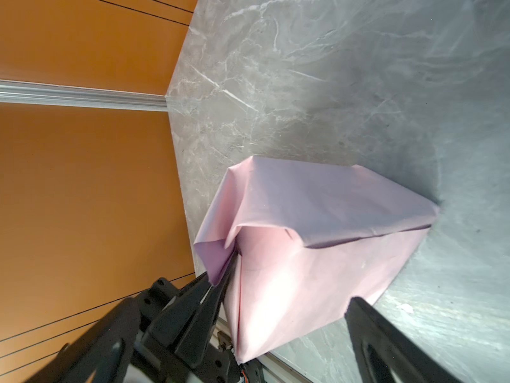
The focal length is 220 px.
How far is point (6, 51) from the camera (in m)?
0.528
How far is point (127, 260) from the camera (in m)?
0.690
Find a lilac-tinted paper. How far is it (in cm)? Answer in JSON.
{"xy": [328, 228], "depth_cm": 12.3}
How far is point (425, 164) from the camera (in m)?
0.173
